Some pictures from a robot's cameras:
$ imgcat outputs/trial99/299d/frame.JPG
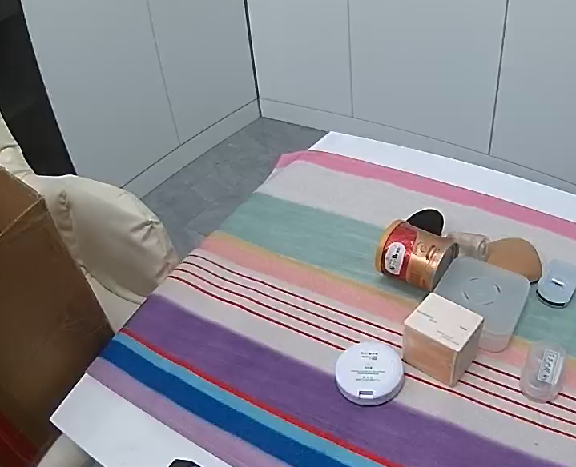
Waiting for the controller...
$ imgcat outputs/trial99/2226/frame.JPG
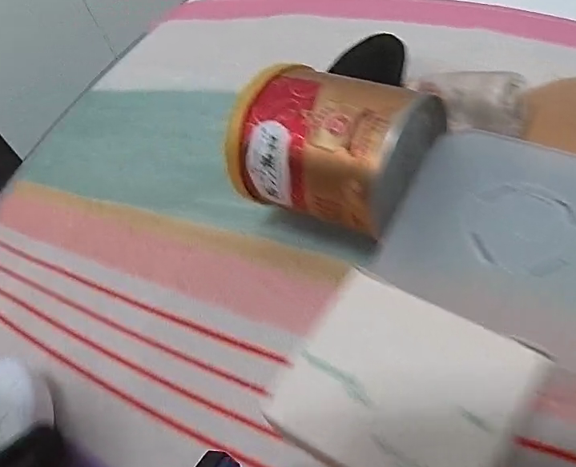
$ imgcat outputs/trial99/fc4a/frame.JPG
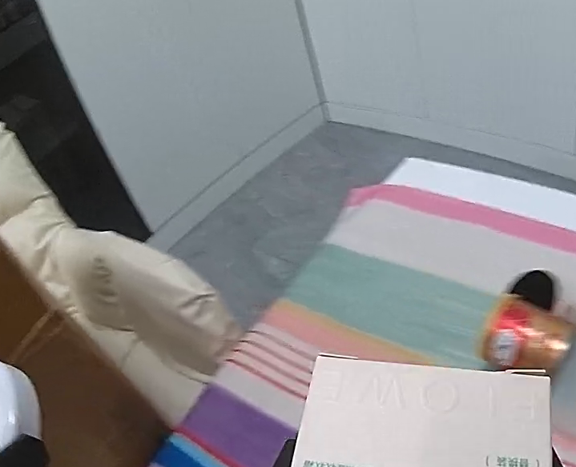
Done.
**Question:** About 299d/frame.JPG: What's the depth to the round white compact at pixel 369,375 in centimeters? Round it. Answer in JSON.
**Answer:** {"estimate_cm": 38}

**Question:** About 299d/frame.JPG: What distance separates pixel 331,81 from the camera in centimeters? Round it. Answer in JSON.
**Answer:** {"estimate_cm": 155}

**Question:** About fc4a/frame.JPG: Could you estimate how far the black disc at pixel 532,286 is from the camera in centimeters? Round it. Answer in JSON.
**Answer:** {"estimate_cm": 37}

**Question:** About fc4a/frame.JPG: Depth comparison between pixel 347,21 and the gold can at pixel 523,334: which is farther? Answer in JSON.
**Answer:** {"estimate": "pixel 347,21"}

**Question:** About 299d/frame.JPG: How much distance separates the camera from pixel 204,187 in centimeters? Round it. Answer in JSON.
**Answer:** {"estimate_cm": 154}

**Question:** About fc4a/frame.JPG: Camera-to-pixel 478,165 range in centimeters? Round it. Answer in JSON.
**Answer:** {"estimate_cm": 131}

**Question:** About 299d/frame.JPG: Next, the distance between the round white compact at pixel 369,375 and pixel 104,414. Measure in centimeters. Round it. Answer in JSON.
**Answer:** {"estimate_cm": 25}

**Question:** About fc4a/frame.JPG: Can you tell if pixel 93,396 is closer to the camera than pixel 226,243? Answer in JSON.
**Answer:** {"estimate": true}

